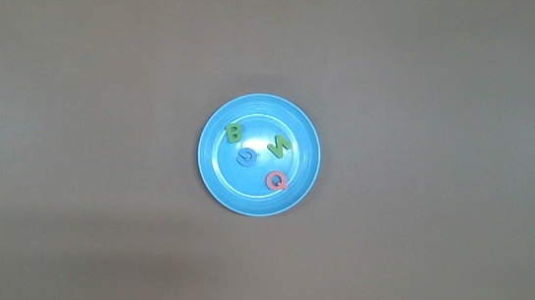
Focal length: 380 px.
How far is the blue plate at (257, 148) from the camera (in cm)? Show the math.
True size ≈ 19.8 cm
Opposite edges: (259, 93), (259, 215)
Size in the image = 215 - 93 = 122 px
Depth = focal length × true size / size in the image = 380 × 19.8 / 122 = 61.7 cm
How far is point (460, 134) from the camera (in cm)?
63.3
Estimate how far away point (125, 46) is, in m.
0.634
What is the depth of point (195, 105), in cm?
63.6
